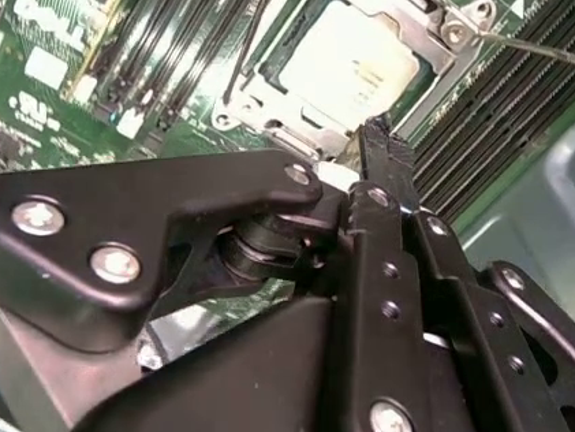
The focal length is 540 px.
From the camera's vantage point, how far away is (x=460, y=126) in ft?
0.707

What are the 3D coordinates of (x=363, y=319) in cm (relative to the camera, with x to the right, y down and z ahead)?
(1.1, 1.5, 7.9)

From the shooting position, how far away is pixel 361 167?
14.2 cm

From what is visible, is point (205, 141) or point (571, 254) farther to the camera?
point (205, 141)

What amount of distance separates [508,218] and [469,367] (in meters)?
0.157

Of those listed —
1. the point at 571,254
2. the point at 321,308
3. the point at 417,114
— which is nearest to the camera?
the point at 321,308

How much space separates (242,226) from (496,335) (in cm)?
5.1

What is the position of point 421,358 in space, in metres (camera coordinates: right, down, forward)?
(0.019, 0.020, 0.077)

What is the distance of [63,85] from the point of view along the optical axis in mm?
218

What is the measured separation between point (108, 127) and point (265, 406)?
18.5cm

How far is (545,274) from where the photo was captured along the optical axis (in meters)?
0.191

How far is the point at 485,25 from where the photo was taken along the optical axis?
0.635ft

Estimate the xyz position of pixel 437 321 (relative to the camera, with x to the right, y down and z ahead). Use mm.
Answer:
(28, 20, 100)

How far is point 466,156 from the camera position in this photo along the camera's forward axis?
0.223 m

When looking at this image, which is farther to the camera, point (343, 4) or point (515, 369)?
point (343, 4)

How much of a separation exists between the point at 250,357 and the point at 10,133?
198mm

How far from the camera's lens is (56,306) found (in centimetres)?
6.9

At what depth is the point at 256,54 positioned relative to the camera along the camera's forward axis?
202 mm

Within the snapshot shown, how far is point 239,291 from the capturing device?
11.1 cm

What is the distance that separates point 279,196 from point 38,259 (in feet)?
0.156

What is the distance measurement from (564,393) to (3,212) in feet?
0.321

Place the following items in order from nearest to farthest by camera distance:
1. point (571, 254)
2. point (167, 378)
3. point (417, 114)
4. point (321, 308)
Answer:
point (167, 378)
point (321, 308)
point (571, 254)
point (417, 114)
